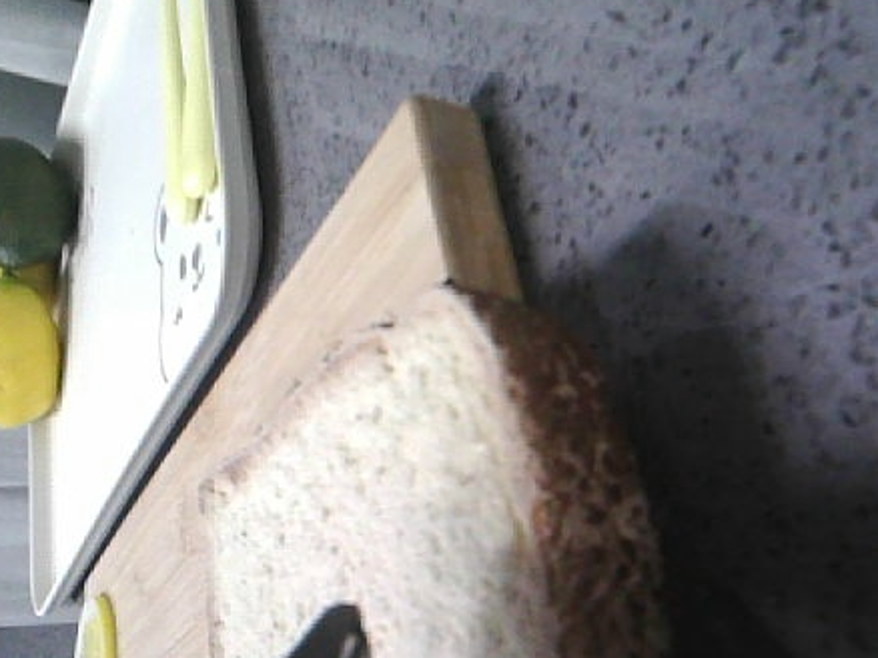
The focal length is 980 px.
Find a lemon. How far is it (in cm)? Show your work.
Position in the image: (5, 344)
Edges: (2, 277), (2, 426)
Size in the image = 426 - 277 = 149 px
Actual size ~ 8.6 cm
Distance from the camera = focal length * actual size / size in the image = 980 * 8.6 / 149 = 56.6 cm
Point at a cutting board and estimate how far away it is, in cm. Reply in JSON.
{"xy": [413, 223], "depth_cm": 19.2}
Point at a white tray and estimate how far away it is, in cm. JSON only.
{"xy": [147, 327], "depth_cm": 42.2}
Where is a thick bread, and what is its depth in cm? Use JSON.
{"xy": [446, 484], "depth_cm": 13.5}
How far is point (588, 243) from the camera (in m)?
0.174
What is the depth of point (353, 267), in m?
0.215
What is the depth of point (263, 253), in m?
0.317
